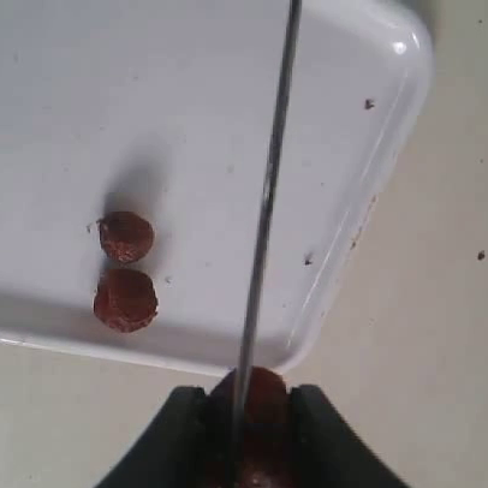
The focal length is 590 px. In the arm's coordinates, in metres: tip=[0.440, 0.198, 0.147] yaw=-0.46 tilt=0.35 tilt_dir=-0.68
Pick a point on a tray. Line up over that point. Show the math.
Tray: pixel (18, 119)
Where the gripper would land: (249, 431)
Error right in the picture ≈ -0.037 m
Error up in the picture ≈ 0.033 m
Picture right, in the arm's axes = (cos(yaw), sin(yaw)) = (cos(-0.46), sin(-0.46)) = (0.896, -0.444)
Picture up, in the arm's axes = (-sin(yaw), cos(yaw)) = (0.444, 0.896)
Move = error right × picture right + error up × picture up = -0.037 × (0.896, -0.444) + 0.033 × (0.444, 0.896) = (-0.019, 0.046) m
Target = tip + move = (0.440, 0.198) + (-0.019, 0.046) = (0.421, 0.244) m
Distance to move = √((-0.019)² + 0.046²) = 0.050 m
Lined up before moving (within 0.02 m)? 0.050 ≥ 0.02, so no
